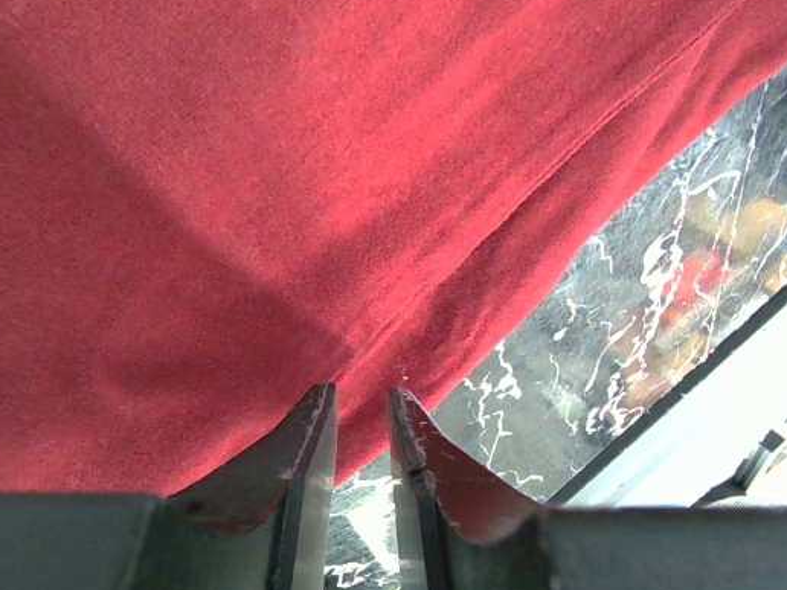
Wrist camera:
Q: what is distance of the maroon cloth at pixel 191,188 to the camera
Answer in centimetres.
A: 10.9 centimetres
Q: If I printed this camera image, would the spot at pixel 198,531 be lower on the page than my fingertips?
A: yes
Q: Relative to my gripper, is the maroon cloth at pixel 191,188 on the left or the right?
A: left
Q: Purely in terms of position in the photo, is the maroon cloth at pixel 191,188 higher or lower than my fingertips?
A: higher
